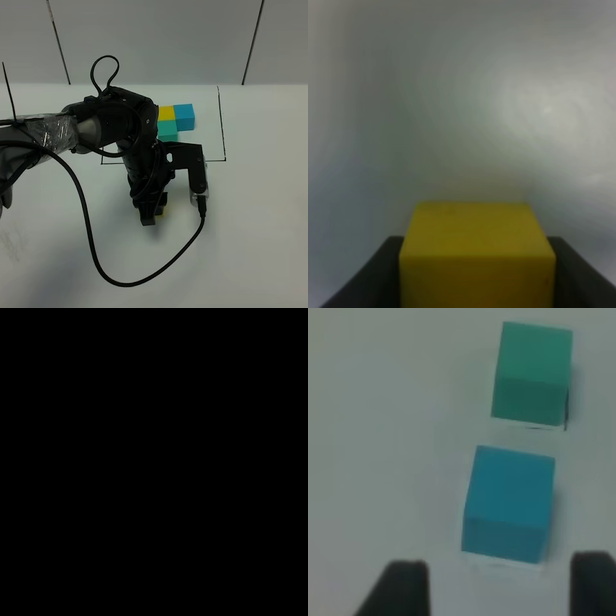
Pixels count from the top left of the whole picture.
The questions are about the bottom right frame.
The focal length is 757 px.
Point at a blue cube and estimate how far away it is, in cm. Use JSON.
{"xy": [508, 501], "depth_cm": 36.4}
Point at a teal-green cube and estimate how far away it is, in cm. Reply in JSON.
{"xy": [533, 370], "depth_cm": 41.4}
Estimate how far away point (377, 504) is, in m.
0.405
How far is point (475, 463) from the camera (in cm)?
37.6
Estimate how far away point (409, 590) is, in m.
0.103
